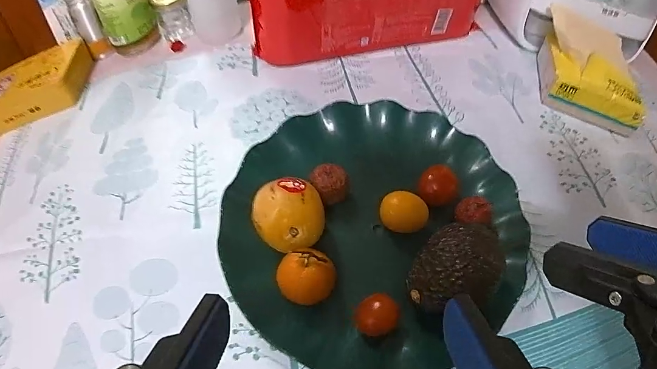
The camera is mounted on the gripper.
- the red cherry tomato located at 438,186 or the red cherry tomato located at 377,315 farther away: red cherry tomato located at 438,186
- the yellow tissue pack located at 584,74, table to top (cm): 8.8
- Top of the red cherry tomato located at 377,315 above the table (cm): 2.7
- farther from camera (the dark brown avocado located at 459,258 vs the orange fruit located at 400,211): orange fruit
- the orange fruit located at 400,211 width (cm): 3.7
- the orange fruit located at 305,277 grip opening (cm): 4.0
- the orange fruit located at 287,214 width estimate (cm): 5.1
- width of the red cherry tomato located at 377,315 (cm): 3.0
